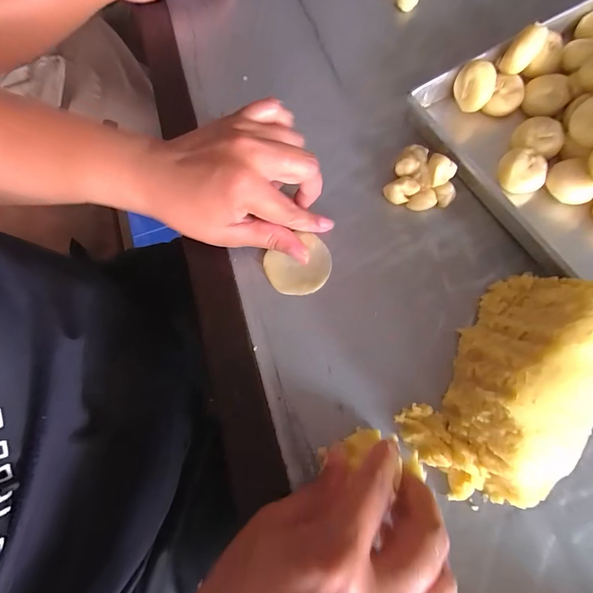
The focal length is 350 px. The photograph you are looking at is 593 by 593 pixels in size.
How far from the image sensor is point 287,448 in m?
0.249

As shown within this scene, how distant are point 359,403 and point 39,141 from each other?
30.5cm

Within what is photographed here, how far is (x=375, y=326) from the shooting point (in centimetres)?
27.9

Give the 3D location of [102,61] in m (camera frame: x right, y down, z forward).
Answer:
(-0.302, -0.367, 0.549)

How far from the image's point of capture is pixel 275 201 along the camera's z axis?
259 mm

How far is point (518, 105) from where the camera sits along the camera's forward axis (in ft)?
1.085

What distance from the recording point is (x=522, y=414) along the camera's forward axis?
0.647ft

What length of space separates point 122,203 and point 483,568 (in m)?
0.351

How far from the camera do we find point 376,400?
0.850 ft

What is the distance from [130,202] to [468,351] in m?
0.278

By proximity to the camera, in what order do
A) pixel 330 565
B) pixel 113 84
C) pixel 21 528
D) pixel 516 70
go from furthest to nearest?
pixel 113 84, pixel 516 70, pixel 21 528, pixel 330 565

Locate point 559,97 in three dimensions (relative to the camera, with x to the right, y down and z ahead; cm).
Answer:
(24.2, -18.3, 32.3)

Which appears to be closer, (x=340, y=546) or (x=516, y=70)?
(x=340, y=546)

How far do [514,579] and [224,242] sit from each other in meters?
0.295

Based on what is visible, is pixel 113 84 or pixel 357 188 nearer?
pixel 357 188

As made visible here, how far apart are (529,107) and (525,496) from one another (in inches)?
13.10

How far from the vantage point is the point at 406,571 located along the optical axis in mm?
160

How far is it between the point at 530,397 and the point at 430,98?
0.958ft

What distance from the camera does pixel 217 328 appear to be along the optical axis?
275 millimetres

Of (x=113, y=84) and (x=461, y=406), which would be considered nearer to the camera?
(x=461, y=406)

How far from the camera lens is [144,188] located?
261 millimetres

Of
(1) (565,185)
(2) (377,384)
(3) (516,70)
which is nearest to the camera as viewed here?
(2) (377,384)

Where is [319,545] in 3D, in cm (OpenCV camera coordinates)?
(1.1, 11.4, 16.1)
